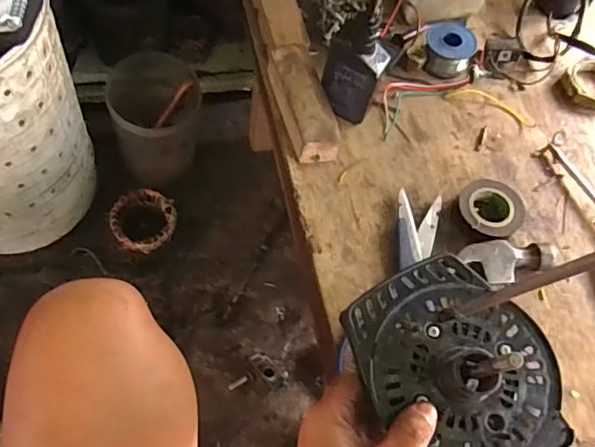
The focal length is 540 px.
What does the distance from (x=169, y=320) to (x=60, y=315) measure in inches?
15.66

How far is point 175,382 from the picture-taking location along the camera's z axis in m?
0.41

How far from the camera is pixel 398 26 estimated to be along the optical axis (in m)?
0.65

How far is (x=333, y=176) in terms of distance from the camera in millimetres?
542

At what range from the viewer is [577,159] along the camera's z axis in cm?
58.6

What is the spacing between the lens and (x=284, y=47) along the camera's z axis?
56.2 centimetres

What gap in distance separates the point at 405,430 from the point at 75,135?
0.56m

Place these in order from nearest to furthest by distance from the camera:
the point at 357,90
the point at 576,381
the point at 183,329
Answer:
the point at 576,381
the point at 357,90
the point at 183,329

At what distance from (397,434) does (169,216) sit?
1.853 feet

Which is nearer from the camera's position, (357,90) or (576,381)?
(576,381)

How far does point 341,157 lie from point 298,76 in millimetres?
92

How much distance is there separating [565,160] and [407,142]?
0.16 metres

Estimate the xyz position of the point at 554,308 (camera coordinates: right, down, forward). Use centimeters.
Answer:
(22.9, 7.8, 50.9)

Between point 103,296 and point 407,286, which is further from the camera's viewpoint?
point 103,296

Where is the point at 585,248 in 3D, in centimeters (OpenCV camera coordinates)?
(26.9, 2.5, 54.1)

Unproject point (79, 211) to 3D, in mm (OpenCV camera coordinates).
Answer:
(-332, -18, 784)

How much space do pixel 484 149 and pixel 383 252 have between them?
17.0cm

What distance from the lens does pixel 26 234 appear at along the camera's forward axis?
711 millimetres

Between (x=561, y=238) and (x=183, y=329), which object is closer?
(x=561, y=238)

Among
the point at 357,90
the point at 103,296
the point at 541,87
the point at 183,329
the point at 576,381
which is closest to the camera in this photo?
the point at 103,296

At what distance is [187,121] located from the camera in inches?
30.97

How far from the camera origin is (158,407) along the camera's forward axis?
39.4 cm

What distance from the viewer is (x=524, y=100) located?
2.029 feet
